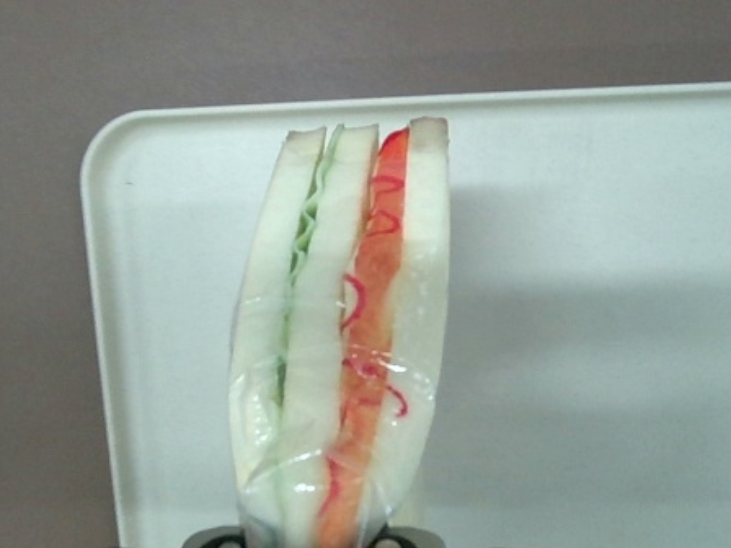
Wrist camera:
| the spot at (69, 441) distance from lens | 12.9 in |
| the spot at (728, 157) distance from lens | 10.9 in |
| the spot at (367, 504) distance from lens | 4.7 in |
